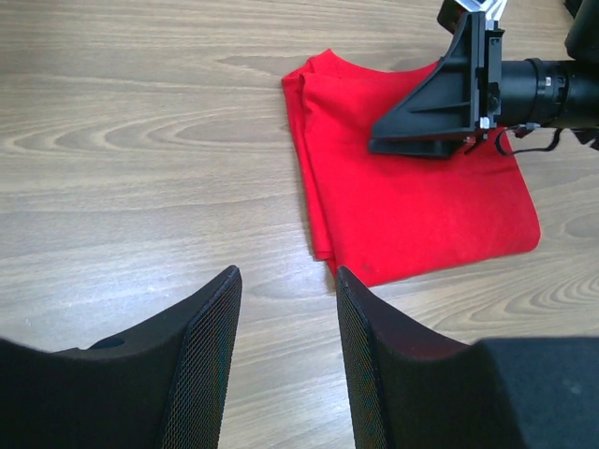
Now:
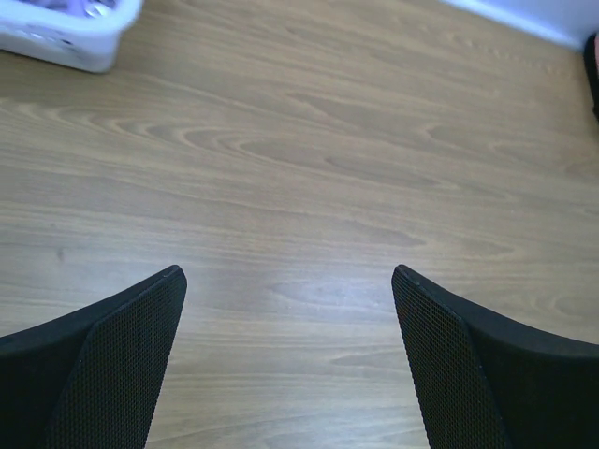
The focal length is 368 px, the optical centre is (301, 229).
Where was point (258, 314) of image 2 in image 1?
[243, 326]
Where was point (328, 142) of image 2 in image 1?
[279, 107]
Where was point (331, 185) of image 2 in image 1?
[294, 157]
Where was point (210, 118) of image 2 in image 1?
[131, 110]
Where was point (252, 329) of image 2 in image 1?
[240, 345]
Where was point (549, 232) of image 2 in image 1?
[545, 152]
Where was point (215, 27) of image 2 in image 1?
out of view
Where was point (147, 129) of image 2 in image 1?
[56, 141]
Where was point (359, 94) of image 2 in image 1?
[304, 41]
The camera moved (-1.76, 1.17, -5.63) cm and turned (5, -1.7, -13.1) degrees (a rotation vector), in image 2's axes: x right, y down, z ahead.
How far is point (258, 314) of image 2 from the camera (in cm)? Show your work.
Same point in image 1: (243, 326)
Lens distortion: small
Corrected for the turn = (243, 326) rotated by (-5, 1.7, 13.1) degrees = (228, 345)
Disparity in y = 345 - 314 = 31 px
Pixels from centre = 345 - 229 = 116 px
Depth = (focal length * move down - pixels from centre * move ahead) / disparity = (368 * 1.17 - 116 * (-5.63)) / 31 = (430.56 - (-653.08)) / 31 = 1083.64 / 31 = 35.0 cm
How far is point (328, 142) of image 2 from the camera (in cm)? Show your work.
Same point in image 1: (279, 107)
Lens distortion: small
Corrected for the turn = (279, 107) rotated by (-5, 1.7, 13.1) degrees = (314, 141)
Disparity in x = 314 - 328 = -14 px
Pixels from centre = 314 - 301 = 13 px
Depth = (focal length * move right - pixels from centre * move ahead) / disparity = (368 * (-1.76) - 13 * (-5.63)) / (-14) = (-647.68 - (-73.19)) / (-14) = -574.49 / (-14) = 41.0 cm
